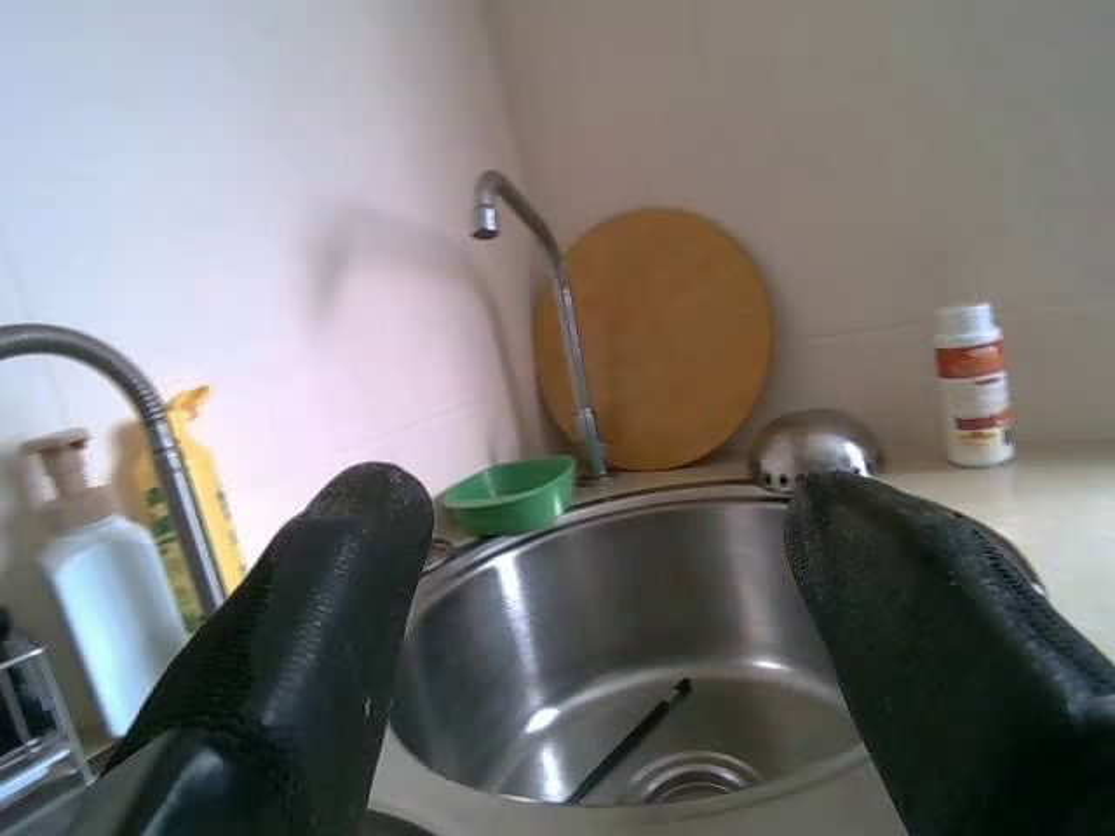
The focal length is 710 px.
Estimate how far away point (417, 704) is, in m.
0.474
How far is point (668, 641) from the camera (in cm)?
64.9
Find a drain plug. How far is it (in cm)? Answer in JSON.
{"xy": [683, 775], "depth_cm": 53.6}
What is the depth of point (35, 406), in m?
0.439
